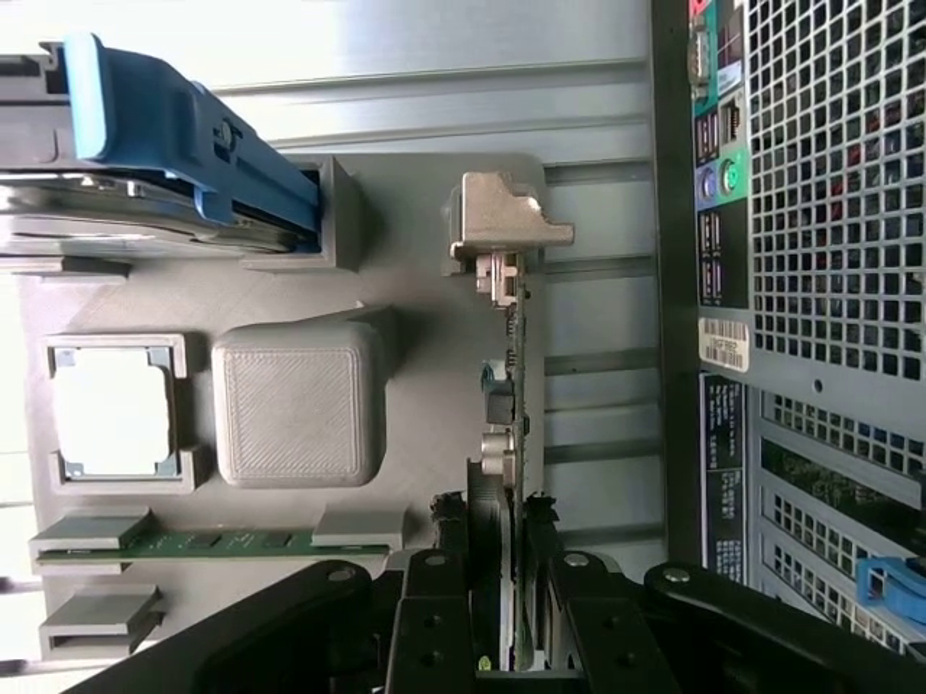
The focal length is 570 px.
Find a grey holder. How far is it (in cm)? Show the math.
Pixel: (300, 386)
Edge pixels: (216, 400), (384, 397)
Span in pixels = √((384 - 216)² + (400 - 397)²) = 168 px
Real span ≈ 2.9 cm
Distance from the camera = focal length · real span / span in pixels = 570 · 2.9 / 168 = 9.8 cm
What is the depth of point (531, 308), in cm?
24.0
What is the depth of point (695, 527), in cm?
23.7
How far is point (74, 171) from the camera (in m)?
0.084
